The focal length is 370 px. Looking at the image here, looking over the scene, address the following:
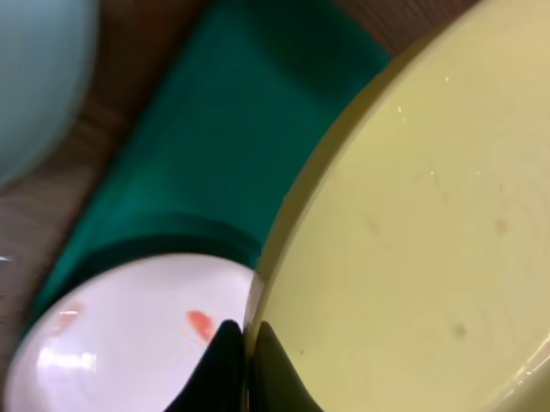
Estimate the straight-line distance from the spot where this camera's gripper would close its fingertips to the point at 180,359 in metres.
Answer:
0.20

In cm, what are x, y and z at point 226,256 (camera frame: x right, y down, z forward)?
(-3.4, 3.6, 25.8)

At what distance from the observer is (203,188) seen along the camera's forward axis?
0.23 meters

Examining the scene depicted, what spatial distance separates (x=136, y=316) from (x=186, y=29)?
6.98 inches

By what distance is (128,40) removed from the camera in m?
0.18

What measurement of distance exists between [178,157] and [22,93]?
8.3cm

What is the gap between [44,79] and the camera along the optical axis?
16.7cm

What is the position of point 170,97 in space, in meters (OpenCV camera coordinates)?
(-0.057, -0.058, 0.196)

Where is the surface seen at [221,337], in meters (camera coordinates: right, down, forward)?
(-0.012, 0.029, 0.081)

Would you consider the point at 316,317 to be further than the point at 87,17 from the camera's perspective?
No

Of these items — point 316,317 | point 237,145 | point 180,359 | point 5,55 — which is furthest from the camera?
point 180,359

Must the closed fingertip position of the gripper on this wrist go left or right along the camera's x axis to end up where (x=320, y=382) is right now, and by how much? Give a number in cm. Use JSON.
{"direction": "right", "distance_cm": 2.2}

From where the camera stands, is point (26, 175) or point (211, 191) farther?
point (211, 191)

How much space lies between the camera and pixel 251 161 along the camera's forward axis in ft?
0.77

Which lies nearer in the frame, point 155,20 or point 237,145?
point 155,20

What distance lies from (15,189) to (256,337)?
0.569 ft

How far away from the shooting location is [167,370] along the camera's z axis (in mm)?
269

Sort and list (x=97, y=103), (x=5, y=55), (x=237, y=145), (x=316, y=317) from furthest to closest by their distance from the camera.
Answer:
1. (x=237, y=145)
2. (x=97, y=103)
3. (x=5, y=55)
4. (x=316, y=317)

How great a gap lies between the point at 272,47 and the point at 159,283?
6.23 inches

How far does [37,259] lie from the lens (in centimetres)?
20.6

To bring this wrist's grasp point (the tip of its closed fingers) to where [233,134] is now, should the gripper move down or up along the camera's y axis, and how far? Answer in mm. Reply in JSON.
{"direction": "up", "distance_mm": 77}

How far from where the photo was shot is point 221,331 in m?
0.08

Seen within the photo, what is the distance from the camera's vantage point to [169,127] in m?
0.20

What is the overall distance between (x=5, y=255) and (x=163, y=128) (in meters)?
0.12

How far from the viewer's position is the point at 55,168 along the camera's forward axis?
190mm

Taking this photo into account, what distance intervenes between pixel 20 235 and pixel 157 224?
76 millimetres

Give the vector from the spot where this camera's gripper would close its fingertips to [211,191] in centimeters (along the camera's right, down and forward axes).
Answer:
(-3.2, -4.3, 13.7)
